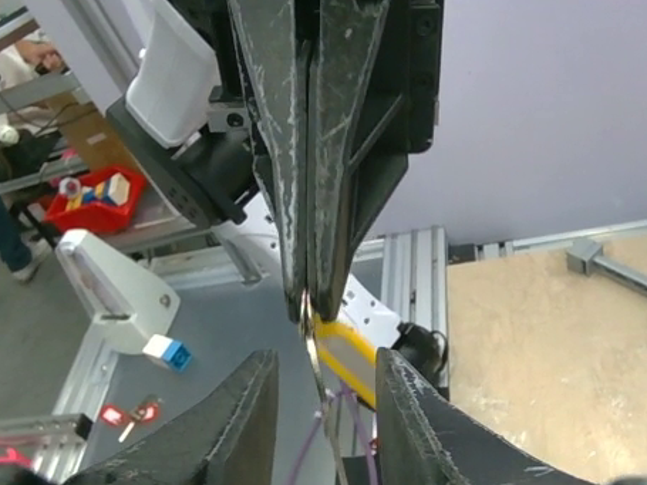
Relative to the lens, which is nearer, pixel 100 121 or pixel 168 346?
pixel 168 346

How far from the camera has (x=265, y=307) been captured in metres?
0.911

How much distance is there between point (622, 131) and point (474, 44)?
0.700 ft

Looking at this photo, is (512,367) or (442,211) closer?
(512,367)

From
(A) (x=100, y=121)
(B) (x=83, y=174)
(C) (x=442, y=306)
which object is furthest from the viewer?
(B) (x=83, y=174)

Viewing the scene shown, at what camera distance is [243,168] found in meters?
0.523

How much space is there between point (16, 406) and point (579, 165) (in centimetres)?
209.5

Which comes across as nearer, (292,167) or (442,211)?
(292,167)

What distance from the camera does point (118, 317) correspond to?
0.898 m

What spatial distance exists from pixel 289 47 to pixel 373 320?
0.456 meters

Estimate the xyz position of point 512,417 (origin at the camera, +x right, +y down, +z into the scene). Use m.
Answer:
(0.207, 0.191, 0.661)

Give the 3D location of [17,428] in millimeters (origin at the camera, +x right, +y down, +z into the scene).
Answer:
(-445, 271, 879)

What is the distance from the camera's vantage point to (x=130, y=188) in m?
1.282

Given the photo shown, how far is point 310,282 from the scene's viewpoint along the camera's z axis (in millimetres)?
152

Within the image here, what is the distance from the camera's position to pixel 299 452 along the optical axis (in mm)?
716

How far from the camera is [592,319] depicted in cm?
71.0

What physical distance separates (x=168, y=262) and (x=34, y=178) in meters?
0.671

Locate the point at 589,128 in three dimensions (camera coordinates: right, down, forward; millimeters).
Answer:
(322, -137, 755)

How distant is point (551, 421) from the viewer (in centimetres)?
64.2

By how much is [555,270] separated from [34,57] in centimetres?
94.8

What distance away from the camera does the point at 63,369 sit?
7.272 feet

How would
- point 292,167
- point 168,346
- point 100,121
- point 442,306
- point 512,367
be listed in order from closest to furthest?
point 292,167
point 512,367
point 442,306
point 168,346
point 100,121

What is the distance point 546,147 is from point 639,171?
122 mm
